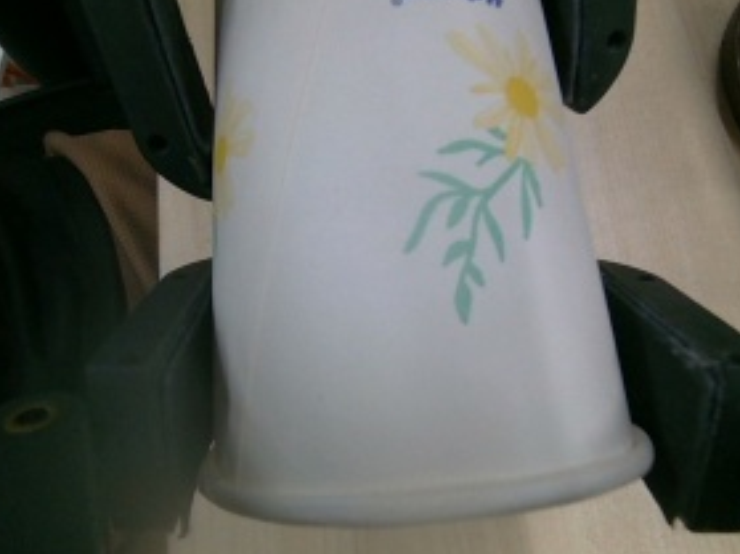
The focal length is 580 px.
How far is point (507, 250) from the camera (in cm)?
5.9
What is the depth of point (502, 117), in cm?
6.2
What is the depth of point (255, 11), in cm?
6.9
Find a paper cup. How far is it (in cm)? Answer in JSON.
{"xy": [423, 404], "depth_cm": 5.5}
